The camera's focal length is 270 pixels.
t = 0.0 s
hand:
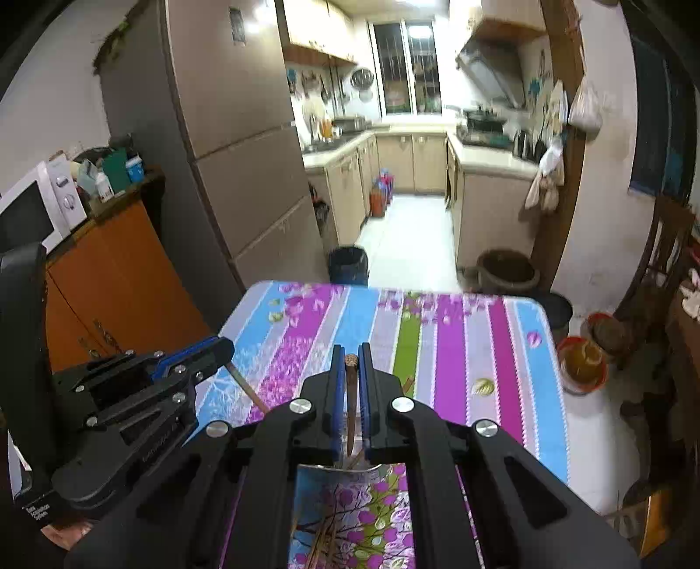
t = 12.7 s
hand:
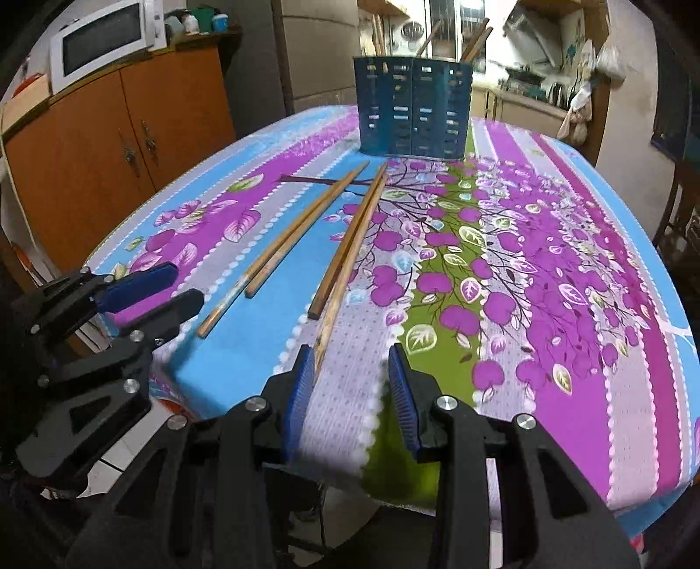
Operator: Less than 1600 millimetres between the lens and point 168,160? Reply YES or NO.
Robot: YES.
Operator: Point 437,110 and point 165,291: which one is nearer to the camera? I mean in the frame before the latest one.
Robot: point 165,291
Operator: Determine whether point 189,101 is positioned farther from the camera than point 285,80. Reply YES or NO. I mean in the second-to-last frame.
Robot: NO.
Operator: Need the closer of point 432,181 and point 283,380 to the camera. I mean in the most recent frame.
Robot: point 283,380
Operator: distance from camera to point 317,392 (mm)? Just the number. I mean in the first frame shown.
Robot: 88
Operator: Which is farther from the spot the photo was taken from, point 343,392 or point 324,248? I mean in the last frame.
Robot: point 324,248
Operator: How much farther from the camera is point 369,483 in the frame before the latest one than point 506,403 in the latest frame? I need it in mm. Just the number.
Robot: 220
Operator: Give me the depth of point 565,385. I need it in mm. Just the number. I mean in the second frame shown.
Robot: 110
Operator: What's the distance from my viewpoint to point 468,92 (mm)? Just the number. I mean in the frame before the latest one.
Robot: 2212
